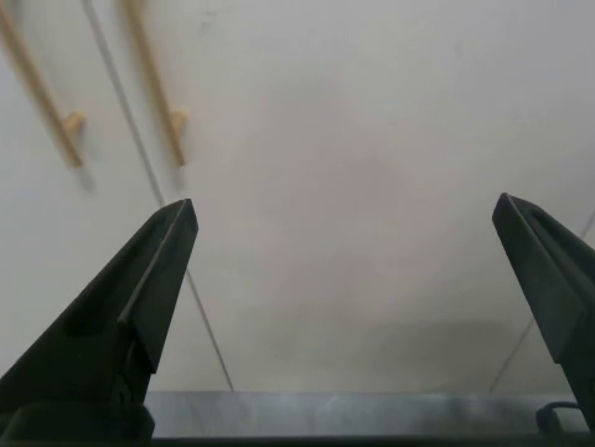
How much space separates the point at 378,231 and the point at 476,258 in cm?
10.4

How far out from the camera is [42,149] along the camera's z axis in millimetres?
315

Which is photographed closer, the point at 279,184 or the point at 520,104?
the point at 520,104

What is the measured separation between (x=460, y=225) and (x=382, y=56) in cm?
17.1

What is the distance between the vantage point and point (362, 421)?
70.6cm

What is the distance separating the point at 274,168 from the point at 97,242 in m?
0.200

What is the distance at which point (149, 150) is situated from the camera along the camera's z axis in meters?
0.310

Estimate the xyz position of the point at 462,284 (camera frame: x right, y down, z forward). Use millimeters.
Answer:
(172, 64, 406)

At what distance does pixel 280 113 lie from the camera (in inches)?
11.05

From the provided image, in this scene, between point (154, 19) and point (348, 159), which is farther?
point (348, 159)

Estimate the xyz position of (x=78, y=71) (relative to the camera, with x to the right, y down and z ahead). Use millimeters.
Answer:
(-143, -100, 268)

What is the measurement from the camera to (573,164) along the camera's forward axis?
0.295 metres

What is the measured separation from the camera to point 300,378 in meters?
0.589

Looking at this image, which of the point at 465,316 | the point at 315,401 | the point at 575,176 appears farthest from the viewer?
the point at 315,401

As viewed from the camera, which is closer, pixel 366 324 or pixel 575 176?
pixel 575 176

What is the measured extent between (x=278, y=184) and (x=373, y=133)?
8.7 centimetres

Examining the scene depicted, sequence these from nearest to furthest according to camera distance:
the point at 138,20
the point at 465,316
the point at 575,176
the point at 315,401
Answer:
the point at 138,20, the point at 575,176, the point at 465,316, the point at 315,401

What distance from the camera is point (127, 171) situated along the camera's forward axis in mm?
327

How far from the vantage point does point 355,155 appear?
302 millimetres

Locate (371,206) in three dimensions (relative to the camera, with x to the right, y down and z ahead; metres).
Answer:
(0.062, -0.014, 0.336)

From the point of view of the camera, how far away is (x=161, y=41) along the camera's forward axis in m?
0.250

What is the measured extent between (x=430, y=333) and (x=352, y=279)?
0.478ft

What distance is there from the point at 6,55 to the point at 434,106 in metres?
0.280
